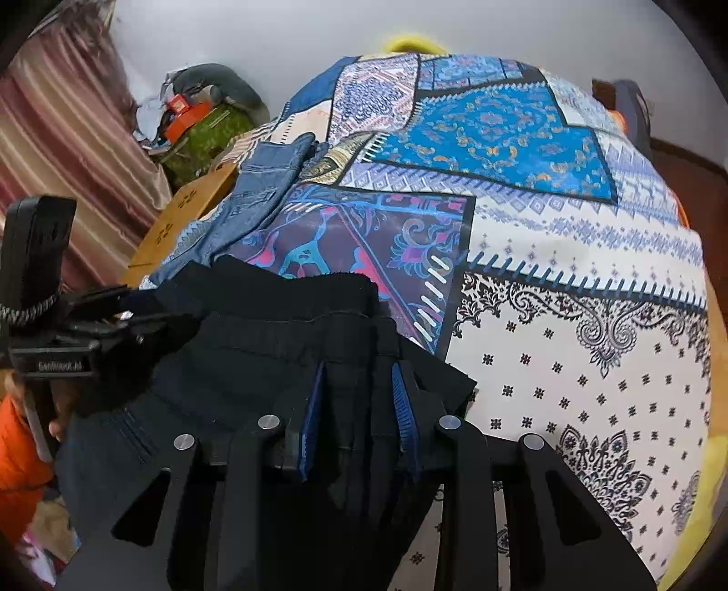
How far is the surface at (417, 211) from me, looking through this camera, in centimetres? about 19.2 centimetres
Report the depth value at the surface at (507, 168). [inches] about 8.6 inches
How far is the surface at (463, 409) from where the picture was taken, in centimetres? about 13.6 centimetres
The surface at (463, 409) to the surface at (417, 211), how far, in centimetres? about 13.7 centimetres
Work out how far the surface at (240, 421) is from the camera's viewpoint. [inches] about 4.6 inches
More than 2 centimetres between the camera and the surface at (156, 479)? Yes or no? yes
